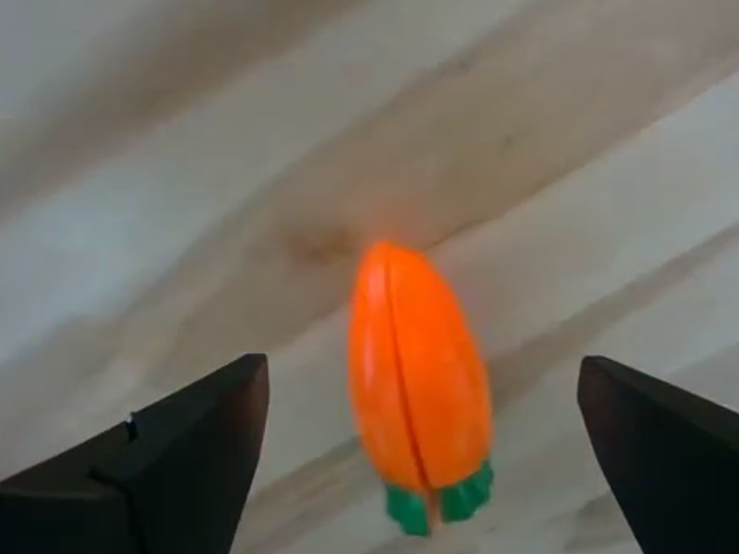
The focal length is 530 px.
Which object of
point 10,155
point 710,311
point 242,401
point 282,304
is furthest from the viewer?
point 710,311

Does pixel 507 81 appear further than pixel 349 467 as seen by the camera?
No

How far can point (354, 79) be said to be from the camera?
0.14 meters

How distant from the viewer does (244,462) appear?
3.59 inches

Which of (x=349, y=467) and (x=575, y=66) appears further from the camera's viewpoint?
(x=349, y=467)

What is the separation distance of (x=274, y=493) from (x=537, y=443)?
11.1 cm

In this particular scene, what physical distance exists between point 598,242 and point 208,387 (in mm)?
142

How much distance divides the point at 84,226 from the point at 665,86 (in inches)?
6.78

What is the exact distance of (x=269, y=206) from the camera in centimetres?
15.4

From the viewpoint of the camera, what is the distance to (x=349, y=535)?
0.765 ft

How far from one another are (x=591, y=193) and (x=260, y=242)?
0.346 ft

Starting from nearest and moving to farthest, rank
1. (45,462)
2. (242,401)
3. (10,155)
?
(45,462), (242,401), (10,155)

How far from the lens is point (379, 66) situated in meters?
0.14

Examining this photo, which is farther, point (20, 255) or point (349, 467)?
point (349, 467)

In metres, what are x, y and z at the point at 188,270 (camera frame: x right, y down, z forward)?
(-0.054, -0.002, 0.159)

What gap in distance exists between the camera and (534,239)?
0.17m

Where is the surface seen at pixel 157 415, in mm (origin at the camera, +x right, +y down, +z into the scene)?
(-30, 20, 76)

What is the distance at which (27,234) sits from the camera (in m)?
0.15

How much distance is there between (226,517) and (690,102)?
17.0 centimetres

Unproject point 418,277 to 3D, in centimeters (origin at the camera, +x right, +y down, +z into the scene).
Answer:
(1.3, 0.0, 14.0)

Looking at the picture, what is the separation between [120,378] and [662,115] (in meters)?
0.19

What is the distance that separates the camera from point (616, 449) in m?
0.09

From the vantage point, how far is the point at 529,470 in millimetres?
231
